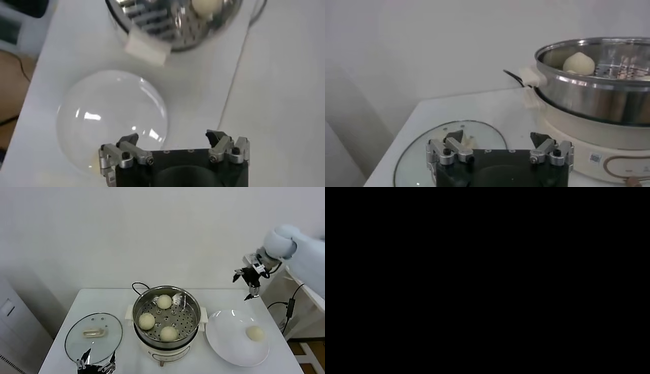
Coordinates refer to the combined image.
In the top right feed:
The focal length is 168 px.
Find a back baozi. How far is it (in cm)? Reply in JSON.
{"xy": [578, 63], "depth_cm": 41.0}
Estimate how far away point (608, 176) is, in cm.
31.0
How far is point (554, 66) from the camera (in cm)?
44.7
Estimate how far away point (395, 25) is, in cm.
58.6
